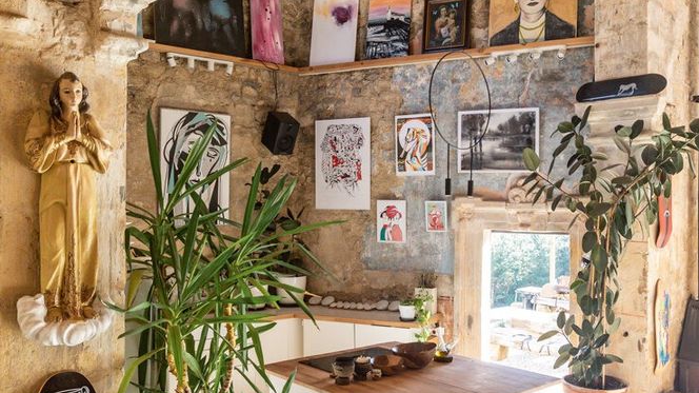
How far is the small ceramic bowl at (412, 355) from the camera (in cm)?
413.3
